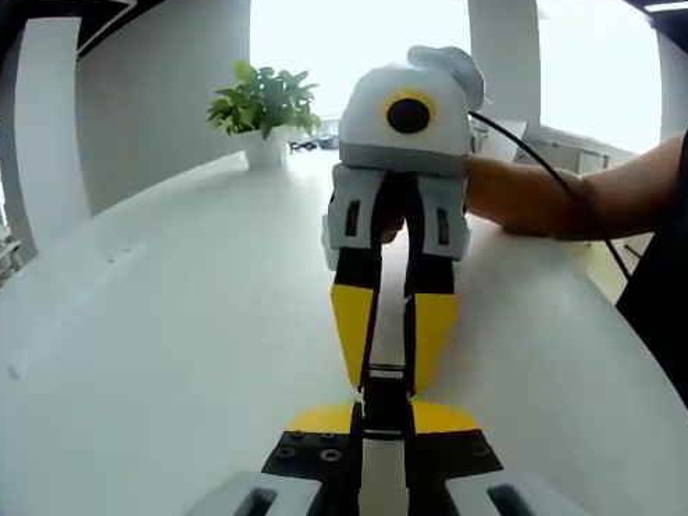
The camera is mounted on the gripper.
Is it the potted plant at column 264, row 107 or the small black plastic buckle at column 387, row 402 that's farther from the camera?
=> the potted plant
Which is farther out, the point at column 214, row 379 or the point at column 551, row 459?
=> the point at column 214, row 379
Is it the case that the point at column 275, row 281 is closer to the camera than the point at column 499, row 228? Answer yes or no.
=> yes
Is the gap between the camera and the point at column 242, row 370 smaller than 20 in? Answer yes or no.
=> yes
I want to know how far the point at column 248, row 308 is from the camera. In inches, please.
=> about 9.2 in
